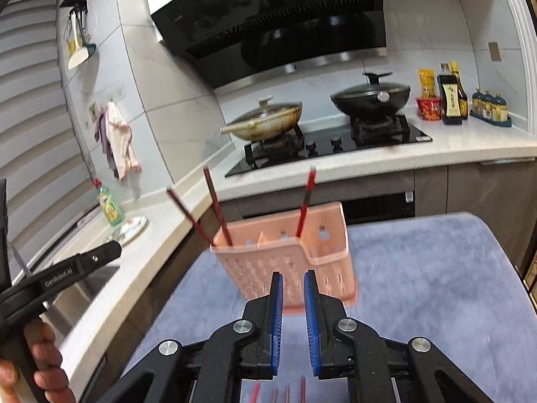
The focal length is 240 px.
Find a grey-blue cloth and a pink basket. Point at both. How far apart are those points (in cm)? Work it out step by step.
Grey-blue cloth: pixel (438, 278), depth ≈ 32.4 cm
Pink basket: pixel (265, 247), depth ≈ 29.2 cm
Gap across the image ≈ 27.1 cm
Depth gap = 32.4 - 29.2 = 3.2 cm
Straight-line distance = √(gap across the image² + depth gap²) = √(27.1² + 3.2²) = 27.3 cm
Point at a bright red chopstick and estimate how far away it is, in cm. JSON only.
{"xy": [257, 387], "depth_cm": 26.5}
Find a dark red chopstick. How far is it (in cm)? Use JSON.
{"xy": [170, 193], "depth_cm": 28.5}
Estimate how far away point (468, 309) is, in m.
0.257
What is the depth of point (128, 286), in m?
0.433
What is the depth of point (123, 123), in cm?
67.7
